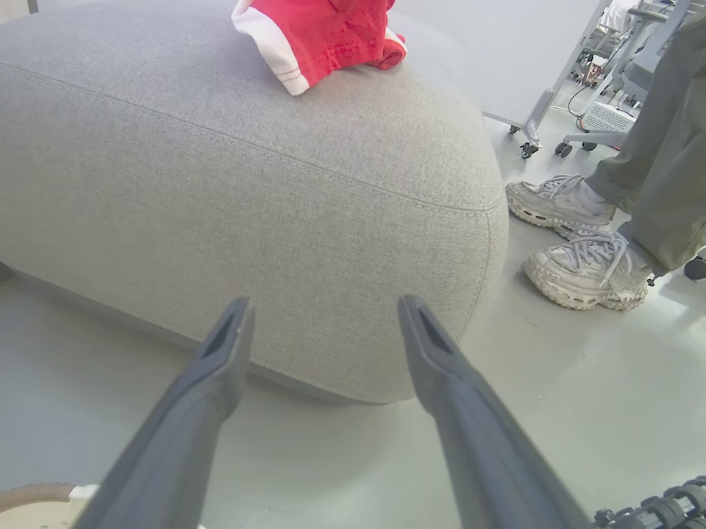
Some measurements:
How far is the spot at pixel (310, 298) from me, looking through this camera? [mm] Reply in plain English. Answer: The spot at pixel (310, 298) lies at roughly 308 millimeters from the camera.
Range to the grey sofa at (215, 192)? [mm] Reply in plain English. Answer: Looking through the camera, the grey sofa at (215, 192) is about 280 millimeters away.
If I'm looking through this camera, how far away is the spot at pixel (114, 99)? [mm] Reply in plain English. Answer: The spot at pixel (114, 99) appears at a camera distance of 277 millimeters.
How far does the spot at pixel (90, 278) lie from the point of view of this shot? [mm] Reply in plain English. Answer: The image puts the spot at pixel (90, 278) at a depth of 359 millimeters.
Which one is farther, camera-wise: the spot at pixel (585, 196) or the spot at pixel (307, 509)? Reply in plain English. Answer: Given the spot at pixel (585, 196) and the spot at pixel (307, 509), the farther one from the lens is the spot at pixel (585, 196).
